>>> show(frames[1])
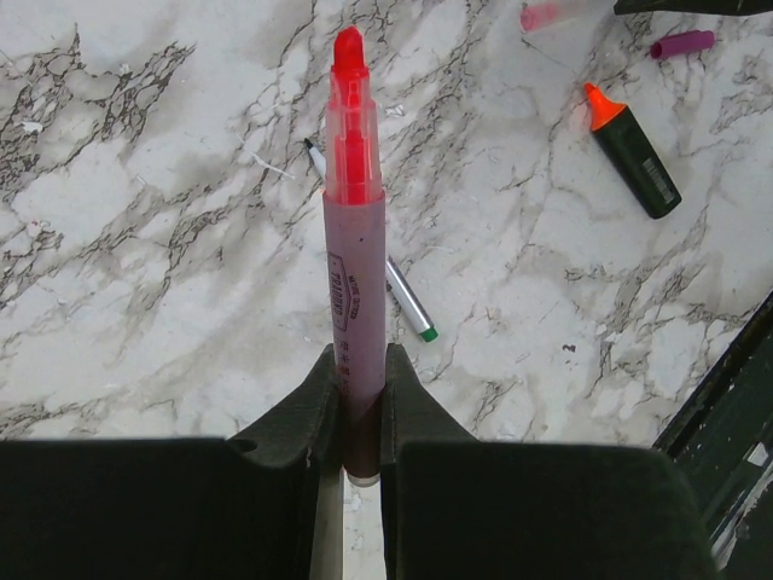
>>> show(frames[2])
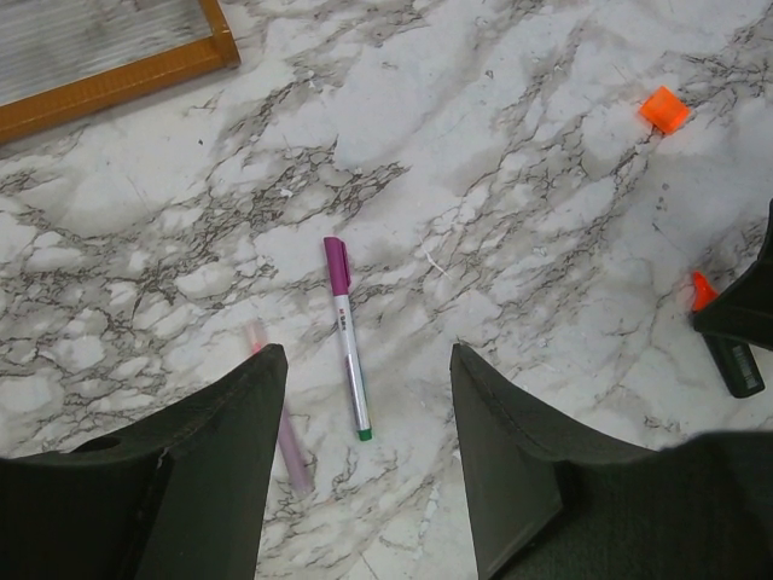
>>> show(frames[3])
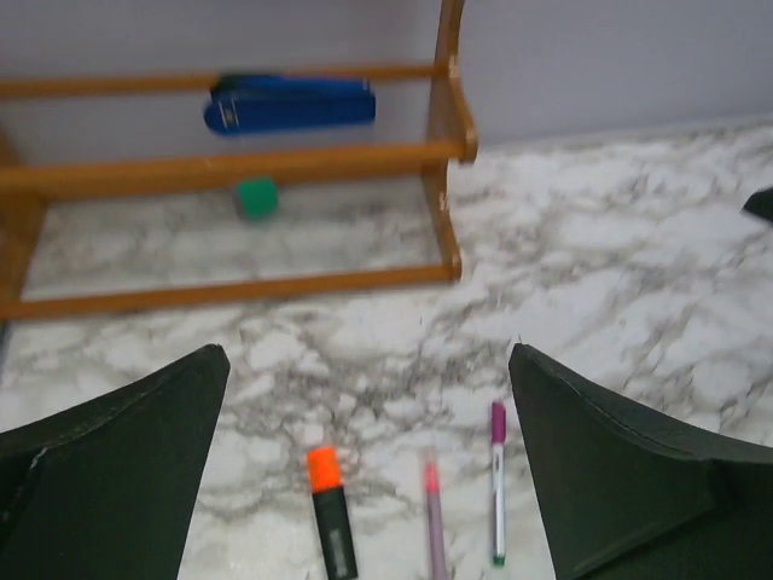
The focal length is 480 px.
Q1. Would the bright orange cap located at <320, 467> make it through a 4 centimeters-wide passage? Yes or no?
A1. Yes.

